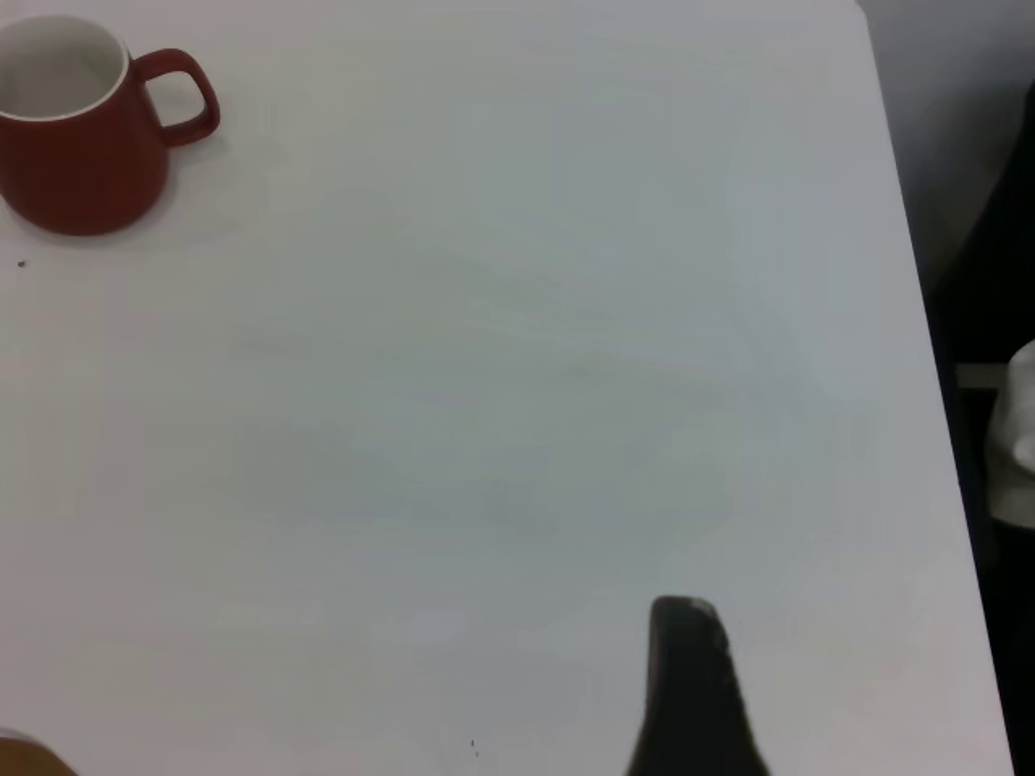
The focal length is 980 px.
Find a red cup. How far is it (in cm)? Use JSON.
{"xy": [73, 138], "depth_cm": 48.4}
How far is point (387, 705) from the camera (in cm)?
44.5
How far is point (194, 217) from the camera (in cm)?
56.7
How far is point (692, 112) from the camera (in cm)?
63.9
